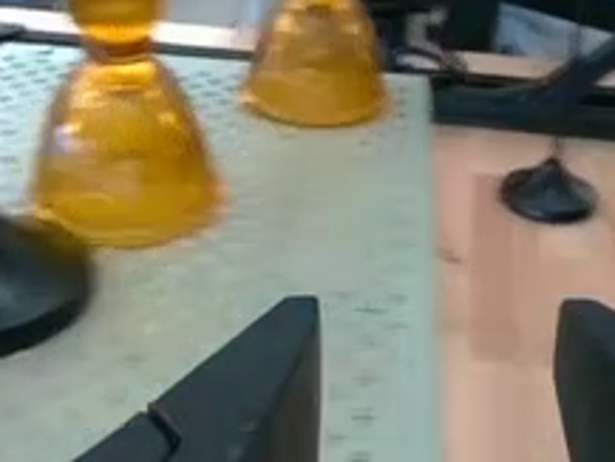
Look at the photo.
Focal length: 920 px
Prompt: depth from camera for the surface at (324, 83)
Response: around 39.6 cm

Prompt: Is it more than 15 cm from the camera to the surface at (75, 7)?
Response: yes

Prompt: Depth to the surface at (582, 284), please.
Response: around 54.9 cm

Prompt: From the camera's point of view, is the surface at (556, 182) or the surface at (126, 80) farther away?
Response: the surface at (556, 182)

